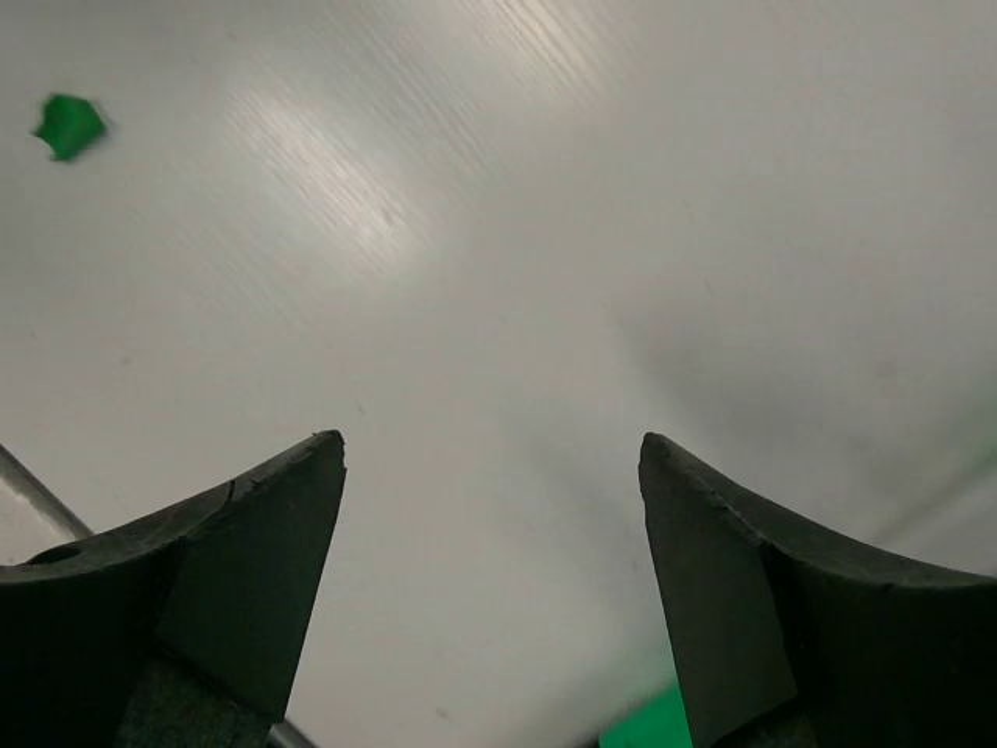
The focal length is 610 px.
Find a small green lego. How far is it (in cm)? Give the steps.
Location: (70, 125)
Edges: (44, 141), (91, 104)
Size in the image = √((91 − 44)² + (141 − 104)²) = 60 px
Actual size ≈ 3.0 cm
Depth = focal length × actual size ÷ size in the image = 610 × 3.0 ÷ 60 = 30.5 cm
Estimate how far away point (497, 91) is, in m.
0.264
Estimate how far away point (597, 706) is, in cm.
34.5
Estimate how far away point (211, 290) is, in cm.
31.3
